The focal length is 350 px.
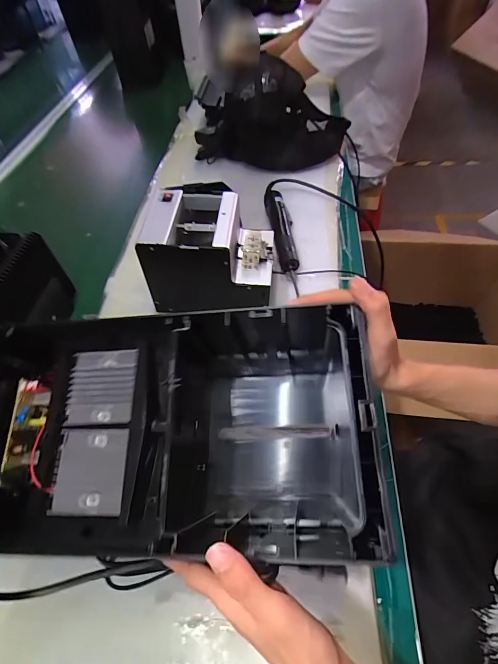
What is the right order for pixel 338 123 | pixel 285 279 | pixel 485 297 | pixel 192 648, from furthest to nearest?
pixel 485 297 > pixel 338 123 > pixel 285 279 > pixel 192 648

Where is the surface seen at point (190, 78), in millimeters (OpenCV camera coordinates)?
(-179, -779, 1079)

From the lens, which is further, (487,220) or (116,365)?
(487,220)

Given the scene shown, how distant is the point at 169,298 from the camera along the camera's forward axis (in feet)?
1.756

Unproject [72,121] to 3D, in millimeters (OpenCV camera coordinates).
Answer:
(-938, -1118, 1861)

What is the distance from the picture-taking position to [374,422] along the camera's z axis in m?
0.261

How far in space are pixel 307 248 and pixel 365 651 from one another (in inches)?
23.21

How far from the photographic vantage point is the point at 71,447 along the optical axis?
1.023ft

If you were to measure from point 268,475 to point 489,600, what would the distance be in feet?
0.774

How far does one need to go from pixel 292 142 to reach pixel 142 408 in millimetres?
759

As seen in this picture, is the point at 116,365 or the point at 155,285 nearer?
the point at 116,365

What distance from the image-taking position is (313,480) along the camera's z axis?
372 mm

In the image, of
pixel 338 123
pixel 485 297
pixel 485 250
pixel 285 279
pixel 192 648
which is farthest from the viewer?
pixel 485 297

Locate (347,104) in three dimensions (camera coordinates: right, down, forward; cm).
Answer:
(31.2, -72.1, 111.2)

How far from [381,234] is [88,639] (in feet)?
3.915

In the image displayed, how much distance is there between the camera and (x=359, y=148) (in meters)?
1.104

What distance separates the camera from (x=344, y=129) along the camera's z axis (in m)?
0.843

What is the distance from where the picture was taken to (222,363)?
0.423 metres

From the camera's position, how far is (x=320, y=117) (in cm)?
78.6

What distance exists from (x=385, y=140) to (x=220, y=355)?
41.90 inches

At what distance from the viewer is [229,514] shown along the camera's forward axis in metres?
0.367

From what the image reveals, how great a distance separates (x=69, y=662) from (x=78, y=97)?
2295 mm

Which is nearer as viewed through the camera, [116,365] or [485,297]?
[116,365]
